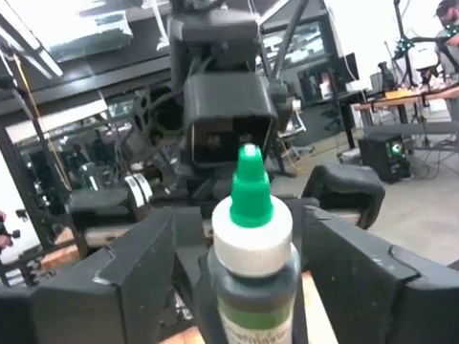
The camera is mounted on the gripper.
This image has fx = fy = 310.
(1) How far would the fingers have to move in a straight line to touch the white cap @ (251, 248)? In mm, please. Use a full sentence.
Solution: Distance from the claw tips to the white cap @ (251, 248) is estimated at 17 millimeters.
